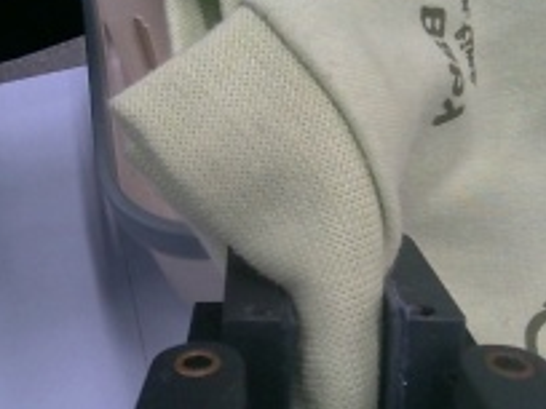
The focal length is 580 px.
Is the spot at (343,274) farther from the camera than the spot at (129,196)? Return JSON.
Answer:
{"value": false}
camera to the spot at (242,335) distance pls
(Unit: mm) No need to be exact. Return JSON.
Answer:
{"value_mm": 76}
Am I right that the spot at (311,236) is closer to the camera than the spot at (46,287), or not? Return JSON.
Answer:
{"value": true}
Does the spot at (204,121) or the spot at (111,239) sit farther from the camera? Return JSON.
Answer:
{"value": "spot at (111,239)"}
